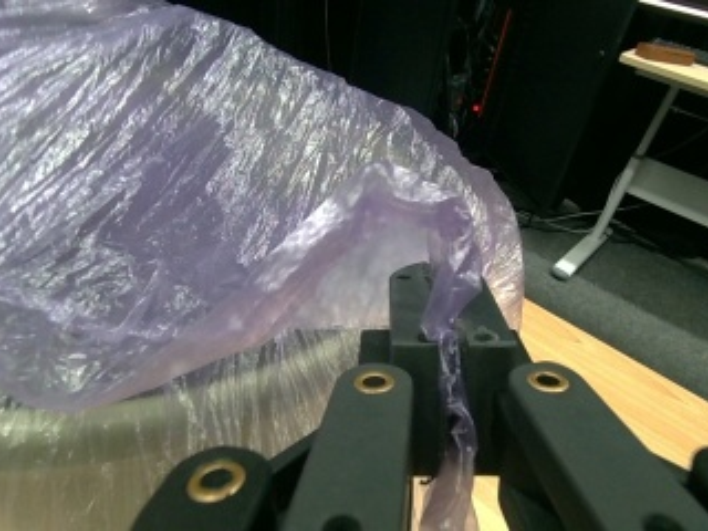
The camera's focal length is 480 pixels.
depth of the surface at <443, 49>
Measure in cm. 147.3 cm.
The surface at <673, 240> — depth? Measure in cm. 184.8 cm.
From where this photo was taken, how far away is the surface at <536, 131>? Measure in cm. 171.9 cm.
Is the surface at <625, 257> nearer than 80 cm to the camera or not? No.
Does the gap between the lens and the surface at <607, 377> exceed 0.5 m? No.
